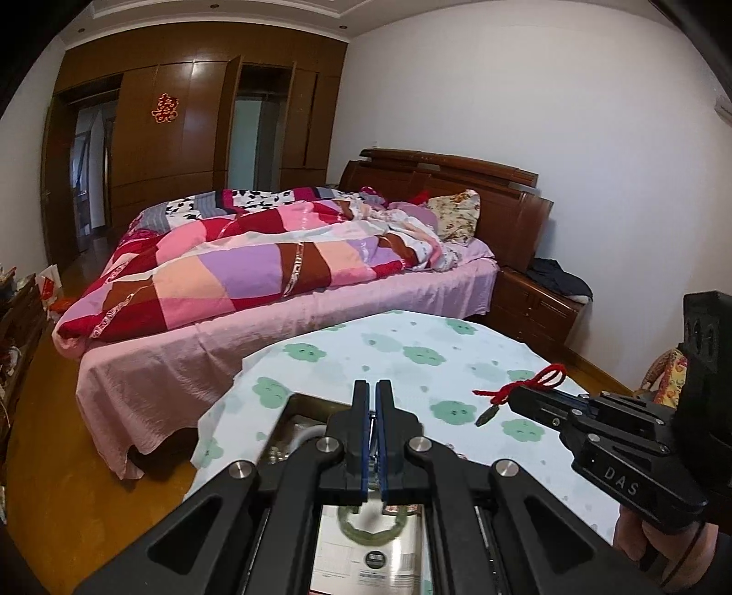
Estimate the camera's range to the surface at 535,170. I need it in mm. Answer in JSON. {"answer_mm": 1421}
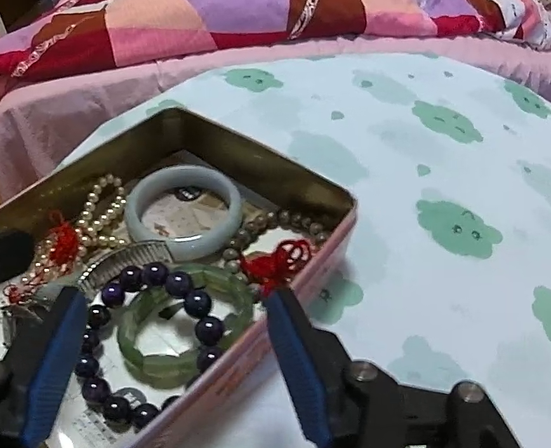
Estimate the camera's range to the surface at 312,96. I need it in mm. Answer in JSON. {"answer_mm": 343}
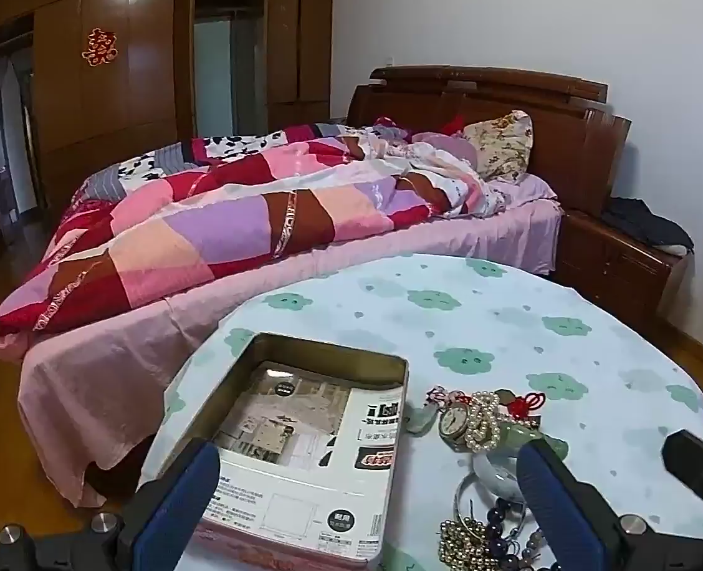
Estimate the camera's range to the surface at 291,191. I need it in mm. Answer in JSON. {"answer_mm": 1067}
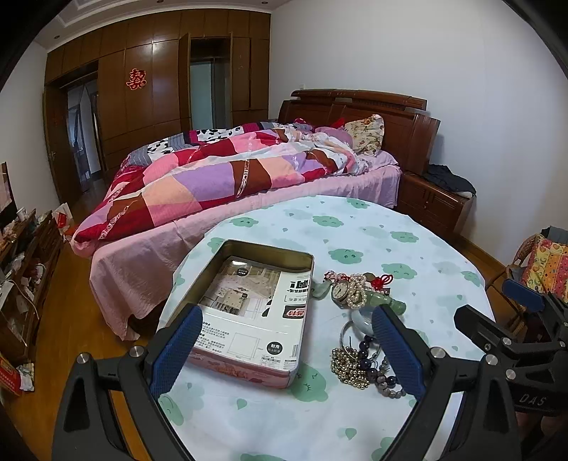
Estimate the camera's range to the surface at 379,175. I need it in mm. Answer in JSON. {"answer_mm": 1328}
